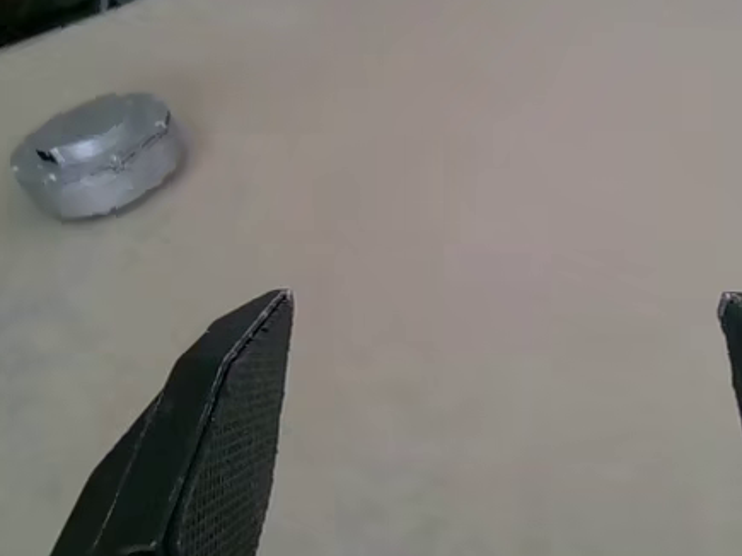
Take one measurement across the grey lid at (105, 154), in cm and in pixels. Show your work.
True size ≈ 9.2 cm
Opposite edges: (25, 190), (173, 124)
Size in pixels = √((173 - 25)² + (190 - 124)²) = 162 px
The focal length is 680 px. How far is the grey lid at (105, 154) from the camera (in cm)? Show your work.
Depth = focal length · true size / size in pixels = 680 · 9.2 / 162 = 38.6 cm
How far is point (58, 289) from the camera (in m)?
0.355
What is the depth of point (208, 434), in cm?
7.2
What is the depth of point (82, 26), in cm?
71.2
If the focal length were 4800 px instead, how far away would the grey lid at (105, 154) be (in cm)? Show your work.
Depth = focal length · true size / size in pixels = 4800 · 9.2 / 162 = 272.6 cm
